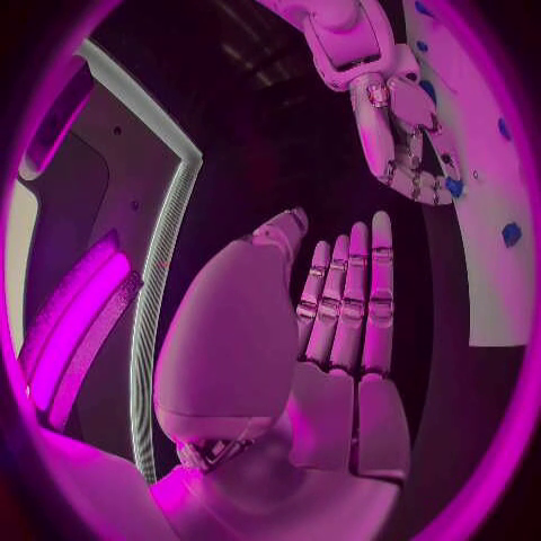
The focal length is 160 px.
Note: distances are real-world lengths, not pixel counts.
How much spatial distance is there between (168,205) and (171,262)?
1.553 ft

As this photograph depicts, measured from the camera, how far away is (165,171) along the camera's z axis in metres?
1.248

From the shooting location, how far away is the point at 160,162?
3.911ft

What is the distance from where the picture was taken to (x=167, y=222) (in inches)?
52.02

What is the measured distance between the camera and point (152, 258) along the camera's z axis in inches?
47.96

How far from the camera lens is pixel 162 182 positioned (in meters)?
1.241

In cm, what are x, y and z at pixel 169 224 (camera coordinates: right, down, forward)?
(-105.5, -38.2, 133.9)

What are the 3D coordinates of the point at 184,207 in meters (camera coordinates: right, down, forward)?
(-0.962, -0.554, 1.458)

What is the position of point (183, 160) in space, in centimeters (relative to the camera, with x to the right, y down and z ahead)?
(-101.6, -100.9, 139.6)

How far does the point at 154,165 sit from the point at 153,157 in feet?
0.249

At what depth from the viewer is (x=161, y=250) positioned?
1.288 m

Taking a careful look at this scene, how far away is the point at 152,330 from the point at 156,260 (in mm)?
557

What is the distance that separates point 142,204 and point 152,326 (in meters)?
0.952

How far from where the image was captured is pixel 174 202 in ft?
4.458

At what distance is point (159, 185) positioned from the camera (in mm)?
1215

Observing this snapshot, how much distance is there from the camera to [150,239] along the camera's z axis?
118.8 cm
